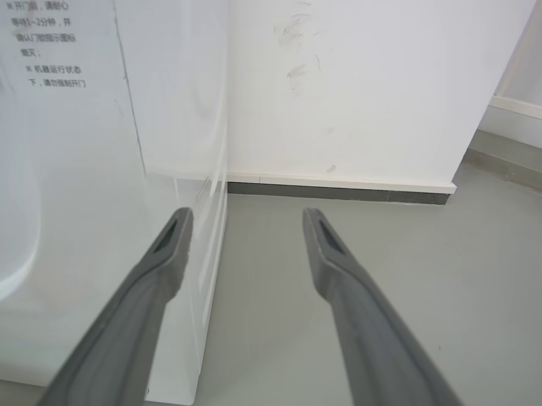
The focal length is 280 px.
Question: Tell me whether the washing machine at pixel (69, 197) is closer to the camera than the spot at pixel (270, 138).
1) No
2) Yes
Answer: 2

Question: What distance separates the spot at pixel (539, 352) from the camera?
1) 10.1 in
2) 2.1 in
3) 4.6 in
4) 21.9 in
Answer: 4

Question: From the camera, how far is the spot at pixel (132, 182)?
1) 6.5 in
2) 10.3 in
Answer: 1

